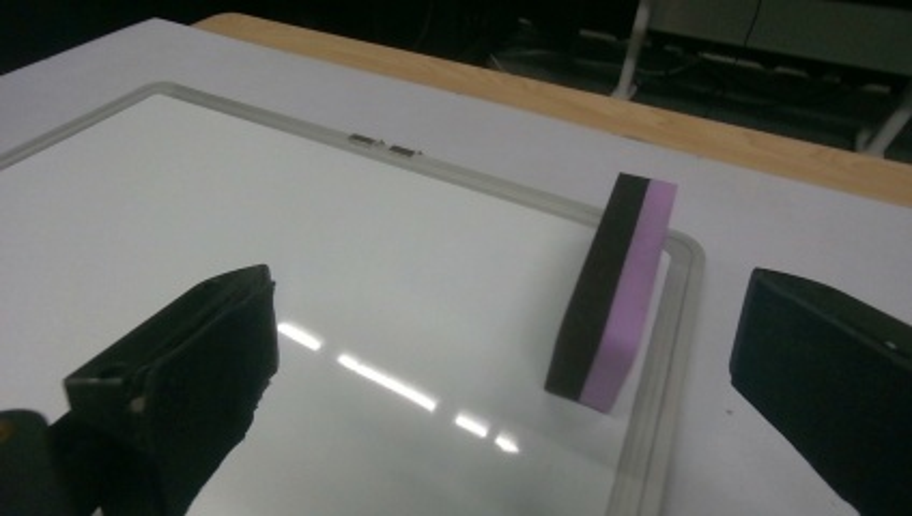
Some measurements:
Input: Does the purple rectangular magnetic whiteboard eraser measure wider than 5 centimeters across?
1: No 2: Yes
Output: 1
